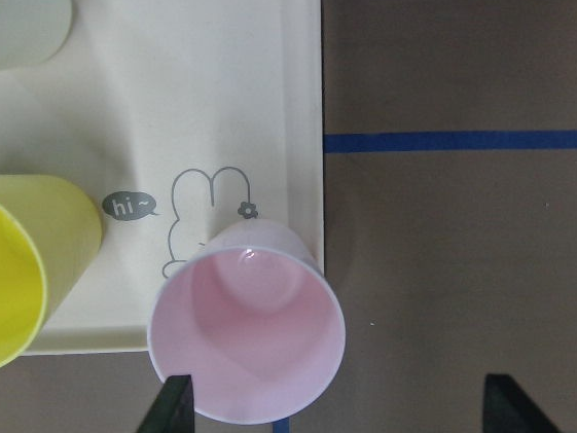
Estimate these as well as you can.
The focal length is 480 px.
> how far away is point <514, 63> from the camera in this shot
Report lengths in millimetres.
242 mm
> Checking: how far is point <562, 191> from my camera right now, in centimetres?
25.9 cm
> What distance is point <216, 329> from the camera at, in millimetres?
242 mm
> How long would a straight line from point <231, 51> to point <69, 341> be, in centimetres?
18.3 cm
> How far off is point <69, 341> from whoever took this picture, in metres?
0.273 m
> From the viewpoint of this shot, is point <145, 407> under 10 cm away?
no
